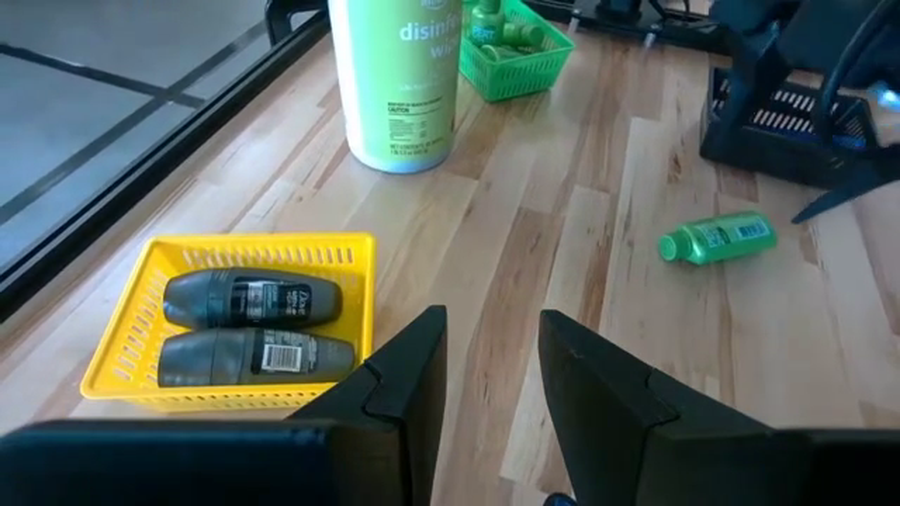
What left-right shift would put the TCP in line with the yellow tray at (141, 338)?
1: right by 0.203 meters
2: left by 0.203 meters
2
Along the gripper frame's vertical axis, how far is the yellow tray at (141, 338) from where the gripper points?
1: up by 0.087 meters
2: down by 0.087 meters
2
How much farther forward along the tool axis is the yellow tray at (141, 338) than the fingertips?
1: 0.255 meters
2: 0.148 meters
2
